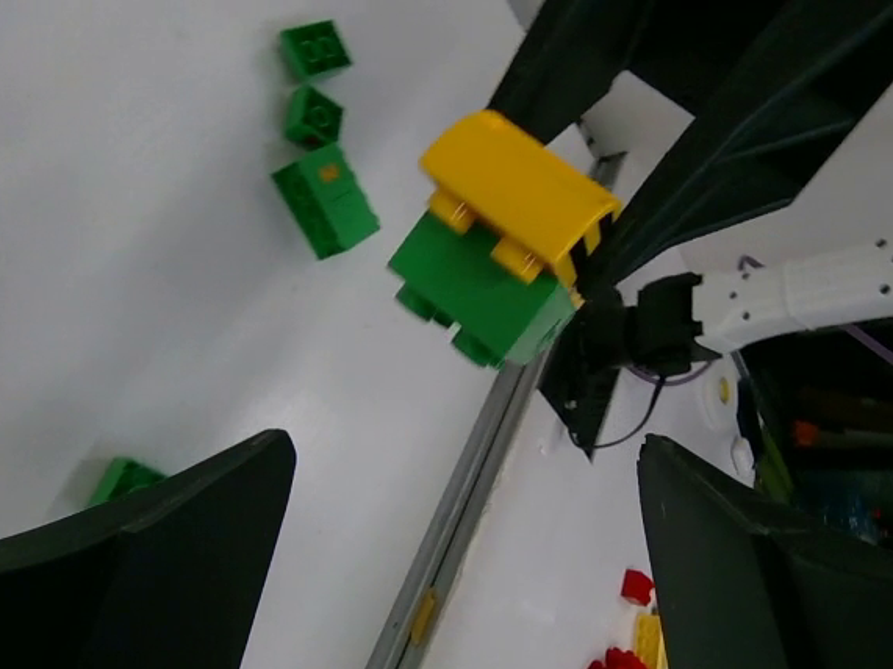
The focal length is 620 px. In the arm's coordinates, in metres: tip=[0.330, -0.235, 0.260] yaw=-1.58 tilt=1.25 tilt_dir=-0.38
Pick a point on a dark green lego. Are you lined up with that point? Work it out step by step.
Dark green lego: pixel (326, 199)
Where the gripper would land if lowered vertically: (124, 474)
Offset right in the image ~ 0.092 m
Offset up in the image ~ 0.178 m
Image right, in the arm's axes = (cos(yaw), sin(yaw)) = (cos(-1.58), sin(-1.58)) = (-0.009, -1.000)
Image up, in the arm's axes = (-sin(yaw), cos(yaw)) = (1.000, -0.009)
Move = offset right * image right + offset up * image up = 0.092 * (-0.009, -1.000) + 0.178 * (1.000, -0.009) = (0.177, -0.094) m
New position = tip + move = (0.330, -0.235) + (0.177, -0.094) = (0.507, -0.329) m
Distance to move = sqrt(0.177**2 + (-0.094)**2) = 0.200 m
Lined up (within 0.02 m)? 0.200 >= 0.02, so no
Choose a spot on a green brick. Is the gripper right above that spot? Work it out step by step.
Green brick: pixel (315, 50)
Where the gripper would land if lowered vertically: (124, 474)
Offset right in the image ~ 0.078 m
Offset up in the image ~ 0.283 m
Image right, in the arm's axes = (cos(yaw), sin(yaw)) = (cos(-1.58), sin(-1.58)) = (-0.009, -1.000)
Image up, in the arm's axes = (-sin(yaw), cos(yaw)) = (1.000, -0.009)
Move = offset right * image right + offset up * image up = 0.078 * (-0.009, -1.000) + 0.283 * (1.000, -0.009) = (0.282, -0.081) m
New position = tip + move = (0.330, -0.235) + (0.282, -0.081) = (0.612, -0.316) m
Distance to move = sqrt(0.282**2 + (-0.081)**2) = 0.293 m
Lined up (within 0.02 m)? 0.293 >= 0.02, so no
